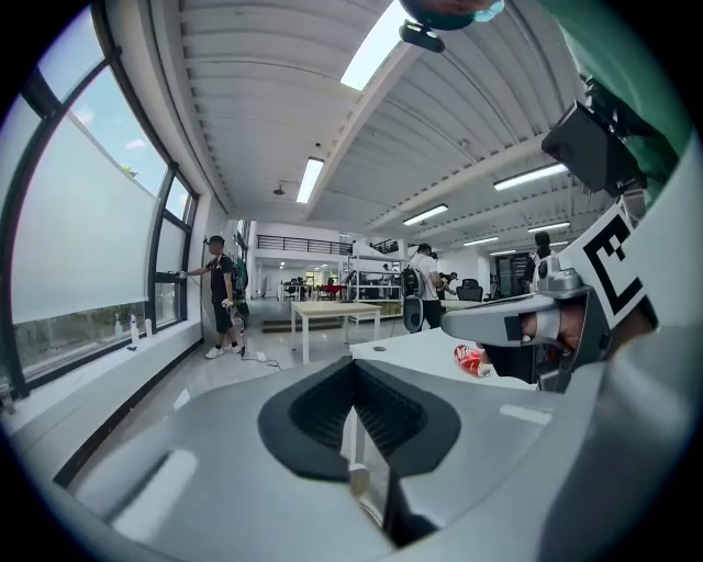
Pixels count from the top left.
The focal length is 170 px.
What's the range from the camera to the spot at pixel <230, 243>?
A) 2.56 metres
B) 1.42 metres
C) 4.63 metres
A

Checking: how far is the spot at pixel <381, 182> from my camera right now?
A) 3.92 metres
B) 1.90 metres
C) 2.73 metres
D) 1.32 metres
C

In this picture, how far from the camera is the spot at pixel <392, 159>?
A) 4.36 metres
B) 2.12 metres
B

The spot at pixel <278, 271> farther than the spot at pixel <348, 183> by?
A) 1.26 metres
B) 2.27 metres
B

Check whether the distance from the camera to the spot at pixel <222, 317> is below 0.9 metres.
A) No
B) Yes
A

